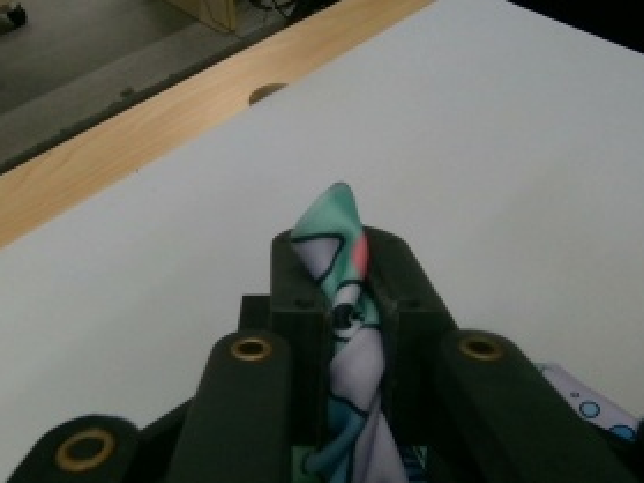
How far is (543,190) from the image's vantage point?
0.347 meters

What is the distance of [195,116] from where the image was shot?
42.4 cm

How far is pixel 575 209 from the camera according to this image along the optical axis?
0.336 m

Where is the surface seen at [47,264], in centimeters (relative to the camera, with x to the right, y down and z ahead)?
(-17.3, 1.4, 30.1)

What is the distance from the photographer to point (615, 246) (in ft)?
1.044

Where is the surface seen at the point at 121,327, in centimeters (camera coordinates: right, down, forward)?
(-11.4, 4.8, 27.6)

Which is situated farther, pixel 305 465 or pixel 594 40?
pixel 594 40

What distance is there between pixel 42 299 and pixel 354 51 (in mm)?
326

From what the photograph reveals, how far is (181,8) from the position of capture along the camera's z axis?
1677mm

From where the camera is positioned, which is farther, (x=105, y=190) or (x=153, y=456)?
(x=105, y=190)

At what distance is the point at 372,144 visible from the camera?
14.71 inches

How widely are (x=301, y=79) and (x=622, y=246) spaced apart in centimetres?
26.6

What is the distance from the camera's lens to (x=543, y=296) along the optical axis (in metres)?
0.295

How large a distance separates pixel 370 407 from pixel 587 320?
245 mm

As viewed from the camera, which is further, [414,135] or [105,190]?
[414,135]

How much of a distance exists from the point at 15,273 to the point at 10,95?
1381mm

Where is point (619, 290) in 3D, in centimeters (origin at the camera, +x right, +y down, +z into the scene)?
(16.9, 2.8, 29.9)

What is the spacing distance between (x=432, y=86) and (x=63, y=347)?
33.4 cm

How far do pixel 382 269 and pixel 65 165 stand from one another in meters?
0.368

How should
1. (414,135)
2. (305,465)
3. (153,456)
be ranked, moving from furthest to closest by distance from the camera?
(414,135) > (305,465) > (153,456)

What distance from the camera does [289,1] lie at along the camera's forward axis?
5.515ft

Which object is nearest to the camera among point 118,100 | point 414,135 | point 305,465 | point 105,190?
point 305,465

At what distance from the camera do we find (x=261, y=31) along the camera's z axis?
1.597m
